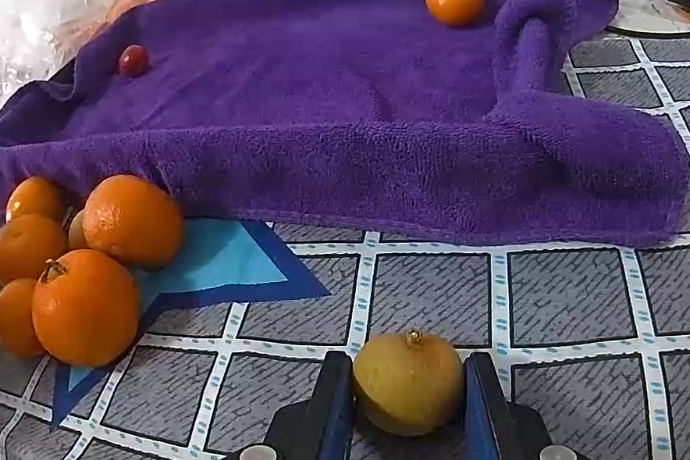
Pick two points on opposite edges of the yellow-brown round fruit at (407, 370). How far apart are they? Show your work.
True size ≈ 2.5 cm
Edge pixels: (402, 332), (417, 436)
Size in the image = sqrt((417 - 402)^2 + (436 - 332)^2) = 105 px
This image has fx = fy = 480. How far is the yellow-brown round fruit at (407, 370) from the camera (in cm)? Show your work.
Distance = focal length * true size / size in the image = 480 * 2.5 / 105 = 11.4 cm
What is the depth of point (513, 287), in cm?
14.4
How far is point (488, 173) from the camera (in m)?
0.142
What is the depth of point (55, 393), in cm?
13.5
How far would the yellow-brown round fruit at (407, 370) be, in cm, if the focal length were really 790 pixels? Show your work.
Distance = focal length * true size / size in the image = 790 * 2.5 / 105 = 18.8 cm
